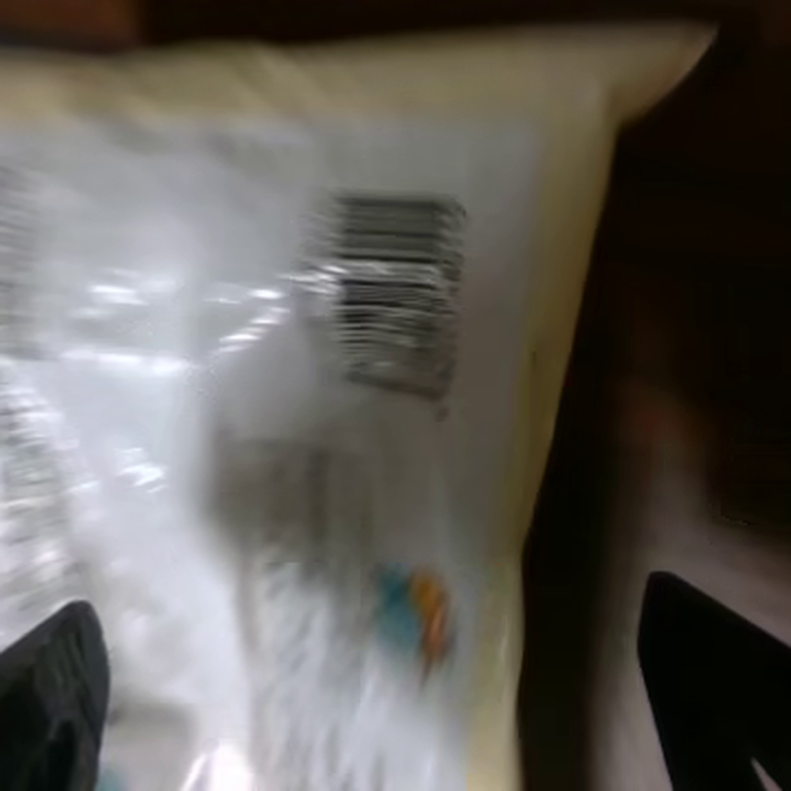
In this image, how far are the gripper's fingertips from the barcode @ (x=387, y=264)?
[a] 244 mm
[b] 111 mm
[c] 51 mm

c

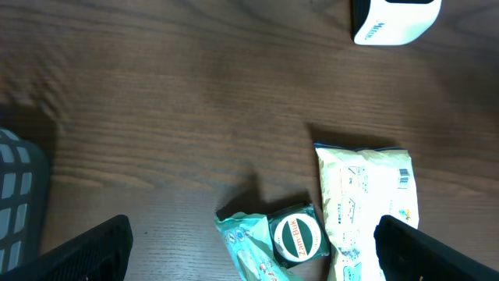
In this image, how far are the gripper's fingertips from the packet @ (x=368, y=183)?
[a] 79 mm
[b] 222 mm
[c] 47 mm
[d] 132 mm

b

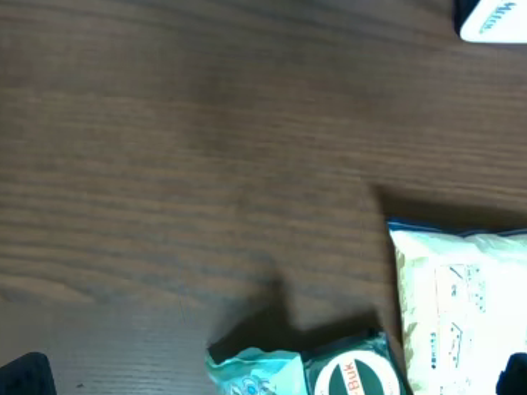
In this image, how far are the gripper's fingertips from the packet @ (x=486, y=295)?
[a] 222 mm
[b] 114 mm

a

